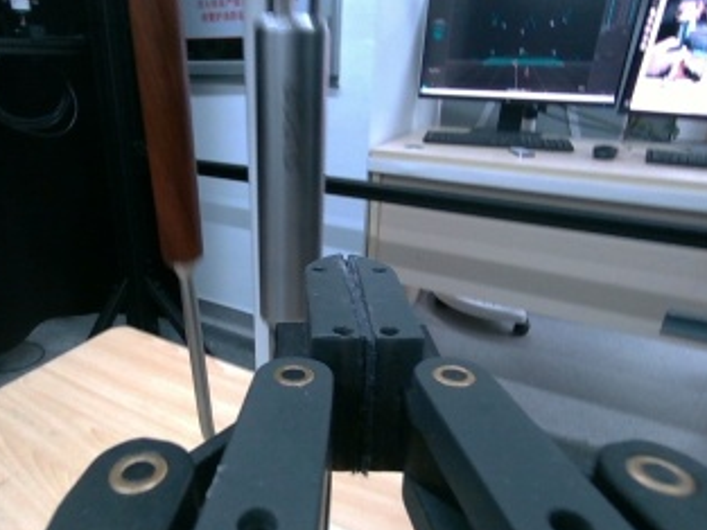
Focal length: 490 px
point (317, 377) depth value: 7.0 cm.
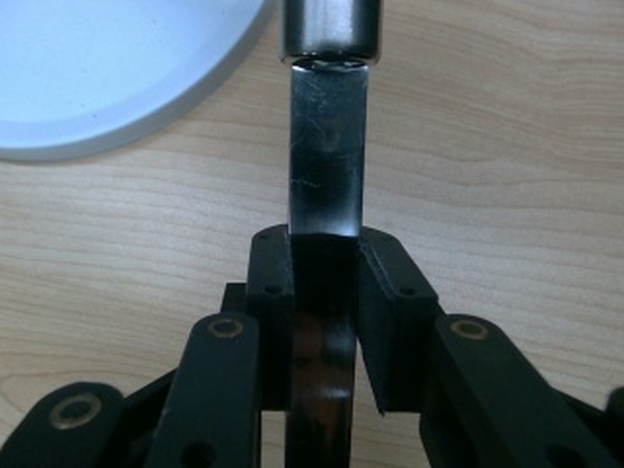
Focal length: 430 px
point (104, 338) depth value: 15.6 cm.
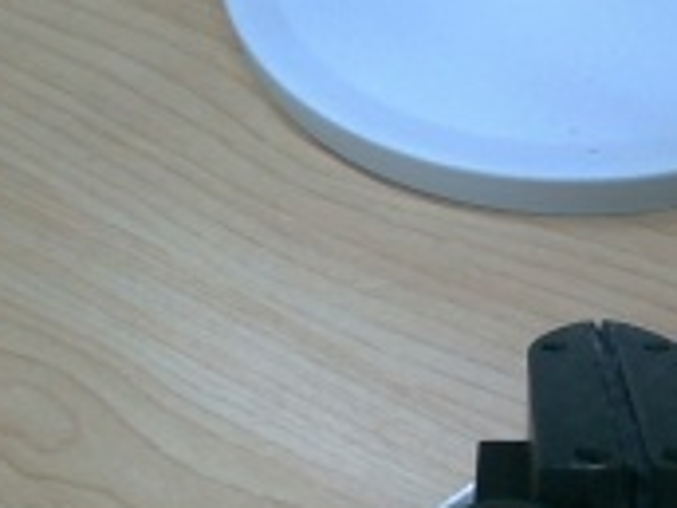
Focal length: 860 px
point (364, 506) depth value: 16.6 cm.
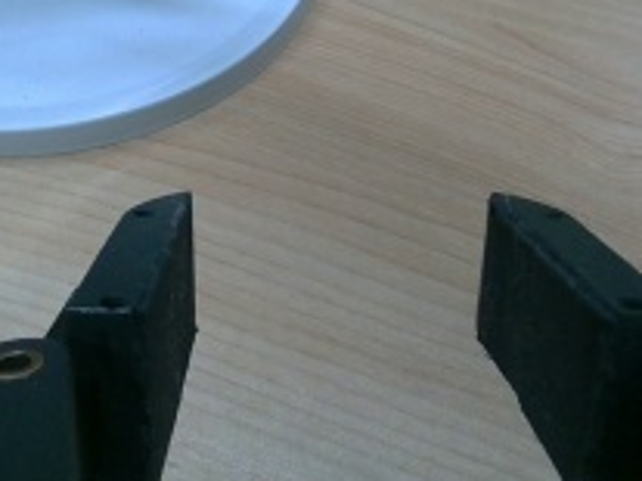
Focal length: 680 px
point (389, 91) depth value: 23.4 cm.
